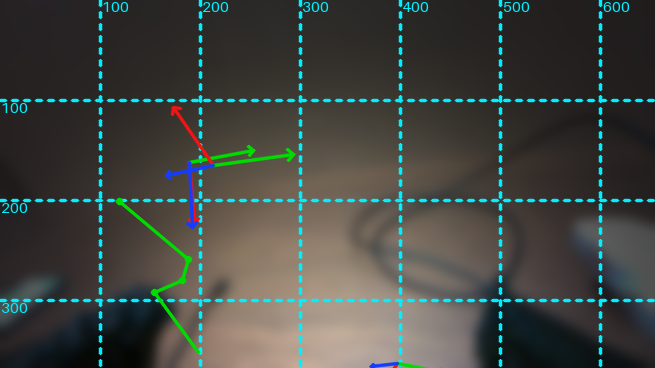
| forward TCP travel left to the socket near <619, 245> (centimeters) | 15.3 |
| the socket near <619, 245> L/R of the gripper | right |
